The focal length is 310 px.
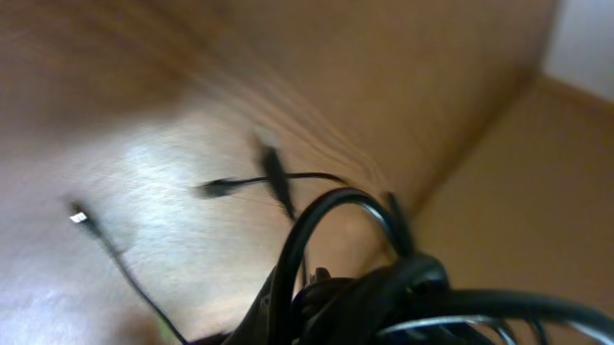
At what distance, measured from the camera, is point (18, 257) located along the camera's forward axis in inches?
7.00

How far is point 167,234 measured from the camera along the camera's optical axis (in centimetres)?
24.6

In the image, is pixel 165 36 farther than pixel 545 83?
No

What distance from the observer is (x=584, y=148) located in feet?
2.16

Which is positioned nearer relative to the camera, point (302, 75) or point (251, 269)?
point (302, 75)

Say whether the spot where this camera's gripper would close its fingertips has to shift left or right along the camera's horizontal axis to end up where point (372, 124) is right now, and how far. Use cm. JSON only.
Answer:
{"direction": "right", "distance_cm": 7.4}

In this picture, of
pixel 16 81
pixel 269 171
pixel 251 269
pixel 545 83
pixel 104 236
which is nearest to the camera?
pixel 16 81

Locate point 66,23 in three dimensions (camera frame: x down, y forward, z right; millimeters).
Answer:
(-62, 128, -100)

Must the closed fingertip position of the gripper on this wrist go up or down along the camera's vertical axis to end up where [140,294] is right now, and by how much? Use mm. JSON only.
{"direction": "down", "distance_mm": 73}

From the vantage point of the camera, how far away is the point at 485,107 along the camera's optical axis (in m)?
0.60

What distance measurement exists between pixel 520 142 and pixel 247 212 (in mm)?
697

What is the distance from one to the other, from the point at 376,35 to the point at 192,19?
159mm

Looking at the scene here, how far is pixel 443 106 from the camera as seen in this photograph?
17.92 inches

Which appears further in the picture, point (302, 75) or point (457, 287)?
point (457, 287)

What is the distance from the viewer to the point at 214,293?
1.176ft

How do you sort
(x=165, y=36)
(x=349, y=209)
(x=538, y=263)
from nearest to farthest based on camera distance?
1. (x=165, y=36)
2. (x=349, y=209)
3. (x=538, y=263)

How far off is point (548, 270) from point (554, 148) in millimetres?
266

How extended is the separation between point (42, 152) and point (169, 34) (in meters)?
0.09

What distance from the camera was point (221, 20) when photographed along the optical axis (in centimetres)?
16.8

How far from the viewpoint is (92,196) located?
184mm

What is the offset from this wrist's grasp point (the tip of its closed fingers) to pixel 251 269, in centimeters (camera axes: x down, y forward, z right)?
(8.5, 28.7, -6.8)

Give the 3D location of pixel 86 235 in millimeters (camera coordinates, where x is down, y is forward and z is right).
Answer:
(40, 198, -142)

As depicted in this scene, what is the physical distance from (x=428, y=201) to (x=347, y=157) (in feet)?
1.64

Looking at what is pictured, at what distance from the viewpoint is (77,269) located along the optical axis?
0.21 meters

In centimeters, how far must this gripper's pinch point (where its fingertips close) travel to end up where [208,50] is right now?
14.1

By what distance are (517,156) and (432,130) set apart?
1.210 ft

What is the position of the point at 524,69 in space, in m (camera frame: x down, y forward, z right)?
(-0.204, 0.607, 0.426)
